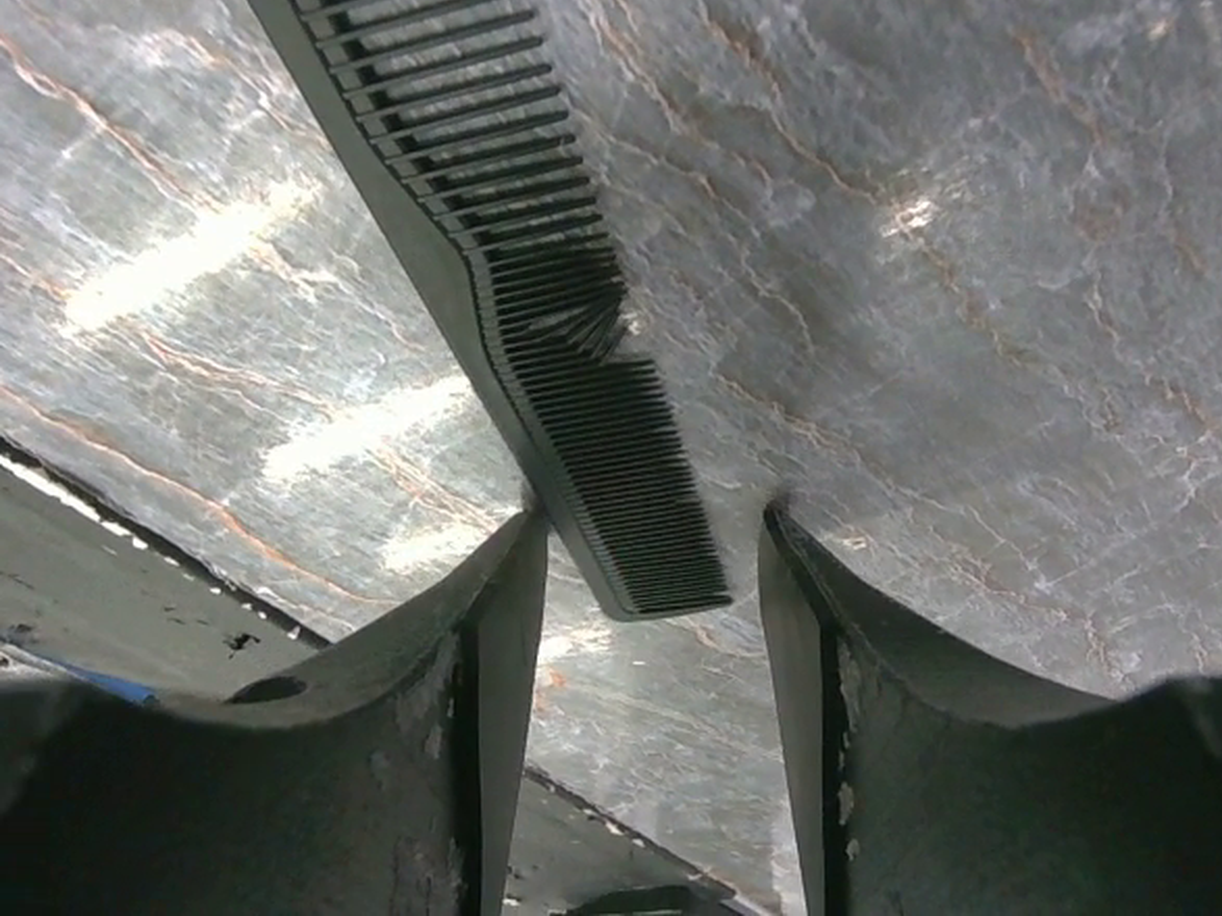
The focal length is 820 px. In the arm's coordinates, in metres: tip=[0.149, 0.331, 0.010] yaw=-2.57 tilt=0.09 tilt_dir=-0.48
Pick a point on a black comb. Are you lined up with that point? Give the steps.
Black comb: pixel (400, 19)
Going straight down, the gripper lands at: (652, 529)
Error right in the picture ≈ -0.025 m
Error up in the picture ≈ 0.089 m
Picture right, in the arm's axes = (cos(yaw), sin(yaw)) = (cos(-2.57), sin(-2.57)) = (-0.841, -0.541)
Picture up, in the arm's axes = (-sin(yaw), cos(yaw)) = (0.541, -0.841)
Move = error right * picture right + error up * picture up = -0.025 * (-0.841, -0.541) + 0.089 * (0.541, -0.841) = (0.069, -0.061) m
New position = tip + move = (0.149, 0.331) + (0.069, -0.061) = (0.218, 0.270) m
Distance to move = sqrt(0.069^2 + (-0.061)^2) = 0.092 m
Lined up (within 0.02 m)? 0.092 >= 0.02, so no
